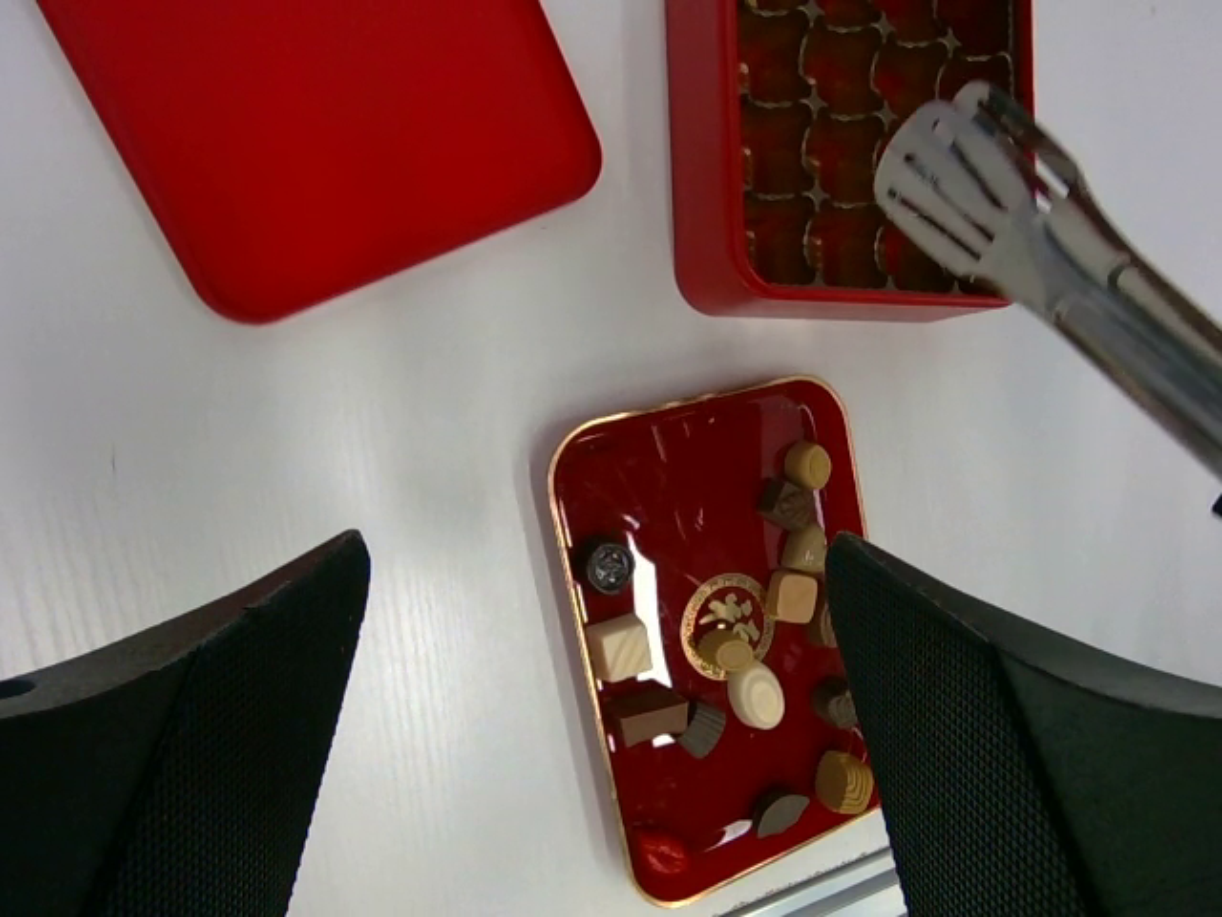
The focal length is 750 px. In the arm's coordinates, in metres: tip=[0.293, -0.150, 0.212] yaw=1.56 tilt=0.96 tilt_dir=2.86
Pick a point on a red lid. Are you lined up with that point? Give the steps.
Red lid: at (319, 144)
Going straight down, the gripper lands at: (436, 517)
Gap right in the picture ~ -0.052 m
Gap up in the picture ~ 0.155 m
Picture right, in the arm's axes = (cos(yaw), sin(yaw)) = (cos(1.56), sin(1.56)) = (0.011, 1.000)
Picture up, in the arm's axes = (-sin(yaw), cos(yaw)) = (-1.000, 0.011)
Move = gap right * picture right + gap up * picture up = -0.052 * (0.011, 1.000) + 0.155 * (-1.000, 0.011) = (-0.156, -0.050) m
Target = tip + move = (0.293, -0.150) + (-0.156, -0.050) = (0.137, -0.200) m
Length of the move = sqrt((-0.156)**2 + (-0.050)**2) = 0.164 m
Lined up (within 0.02 m)? 0.164 >= 0.02, so no
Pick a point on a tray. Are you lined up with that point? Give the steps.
Tray: at (663, 478)
Going straight down, the gripper lands at: (436, 517)
Gap right in the picture ~ 0.109 m
Gap up in the picture ~ 0.018 m
Picture right, in the arm's axes = (cos(yaw), sin(yaw)) = (cos(1.56), sin(1.56)) = (0.011, 1.000)
Picture up, in the arm's axes = (-sin(yaw), cos(yaw)) = (-1.000, 0.011)
Move = gap right * picture right + gap up * picture up = 0.109 * (0.011, 1.000) + 0.018 * (-1.000, 0.011) = (-0.017, 0.109) m
Target = tip + move = (0.293, -0.150) + (-0.017, 0.109) = (0.276, -0.041) m
Length of the move = sqrt((-0.017)**2 + 0.109**2) = 0.110 m
Lined up (within 0.02 m)? 0.110 >= 0.02, so no
